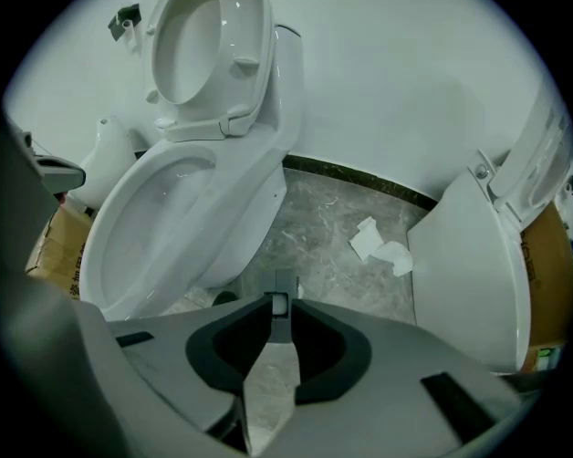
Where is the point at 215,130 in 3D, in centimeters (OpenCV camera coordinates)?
(-14.2, -20.0, 22.3)

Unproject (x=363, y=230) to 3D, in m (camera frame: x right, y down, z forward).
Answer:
(0.340, 0.006, 0.562)

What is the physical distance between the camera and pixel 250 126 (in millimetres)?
233

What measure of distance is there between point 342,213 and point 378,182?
292mm

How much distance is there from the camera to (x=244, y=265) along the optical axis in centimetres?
49.3

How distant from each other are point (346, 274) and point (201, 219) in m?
0.51

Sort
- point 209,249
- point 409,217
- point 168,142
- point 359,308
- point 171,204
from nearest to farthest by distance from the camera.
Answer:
1. point 209,249
2. point 168,142
3. point 171,204
4. point 359,308
5. point 409,217

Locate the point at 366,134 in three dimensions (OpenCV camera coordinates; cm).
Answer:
(34.3, -40.4, 47.3)

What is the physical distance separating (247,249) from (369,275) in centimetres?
48.6

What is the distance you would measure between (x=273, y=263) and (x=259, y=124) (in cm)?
44.4

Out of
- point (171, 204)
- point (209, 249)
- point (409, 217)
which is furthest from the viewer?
point (409, 217)

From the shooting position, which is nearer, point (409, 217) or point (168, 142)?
point (168, 142)

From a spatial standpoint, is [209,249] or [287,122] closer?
[209,249]

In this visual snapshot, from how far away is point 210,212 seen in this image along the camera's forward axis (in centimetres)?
16.1

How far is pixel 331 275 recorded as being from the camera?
0.49 metres

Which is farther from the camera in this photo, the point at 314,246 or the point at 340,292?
the point at 314,246

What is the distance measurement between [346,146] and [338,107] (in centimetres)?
18.3

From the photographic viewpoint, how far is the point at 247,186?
21.3cm

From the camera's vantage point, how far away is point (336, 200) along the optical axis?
65.3cm

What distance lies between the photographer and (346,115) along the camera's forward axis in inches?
17.09

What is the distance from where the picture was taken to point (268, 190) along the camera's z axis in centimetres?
56.5

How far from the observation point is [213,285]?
1.392 ft

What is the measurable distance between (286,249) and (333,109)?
600 millimetres
